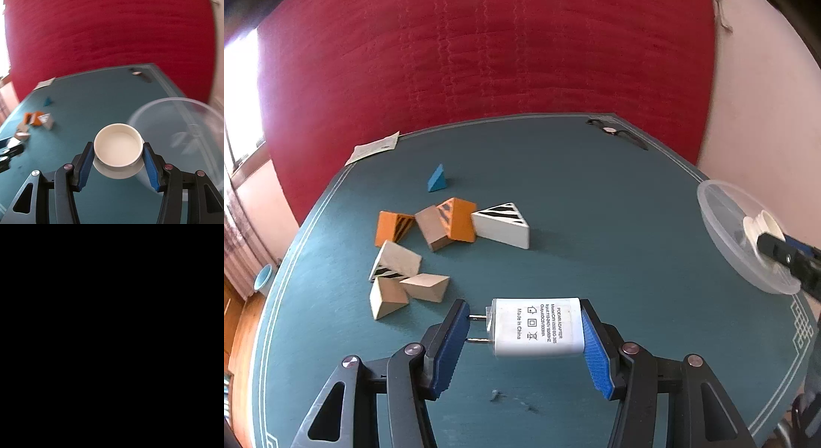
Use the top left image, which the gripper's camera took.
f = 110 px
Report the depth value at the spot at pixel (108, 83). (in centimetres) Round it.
45 centimetres, roughly.
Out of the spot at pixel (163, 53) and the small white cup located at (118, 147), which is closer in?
It's the small white cup located at (118, 147).
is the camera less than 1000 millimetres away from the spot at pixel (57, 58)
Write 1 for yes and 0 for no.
1
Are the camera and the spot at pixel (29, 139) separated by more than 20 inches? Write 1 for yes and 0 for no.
0
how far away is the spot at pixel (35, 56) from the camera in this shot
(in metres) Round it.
Around 0.62 metres.
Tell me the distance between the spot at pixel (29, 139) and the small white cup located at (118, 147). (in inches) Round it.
Roughly 12 inches.
